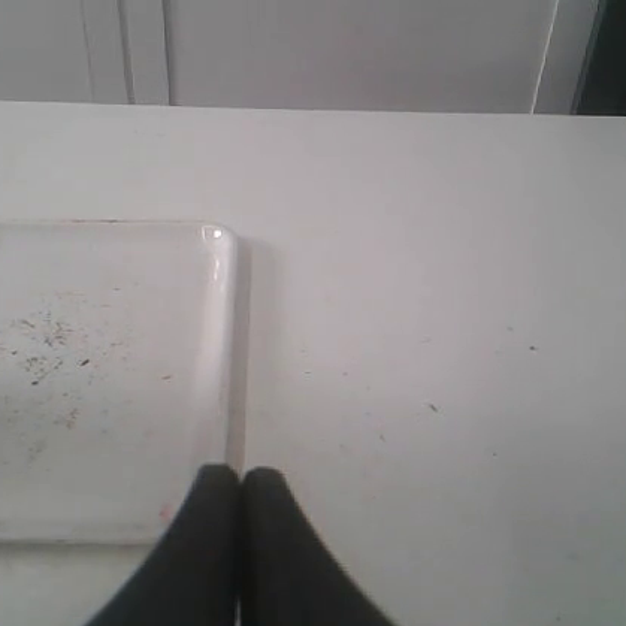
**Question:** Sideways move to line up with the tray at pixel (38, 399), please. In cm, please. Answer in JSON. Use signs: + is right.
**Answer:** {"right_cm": -9.9}

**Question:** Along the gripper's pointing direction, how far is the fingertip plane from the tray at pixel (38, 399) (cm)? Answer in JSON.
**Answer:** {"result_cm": 23.7}

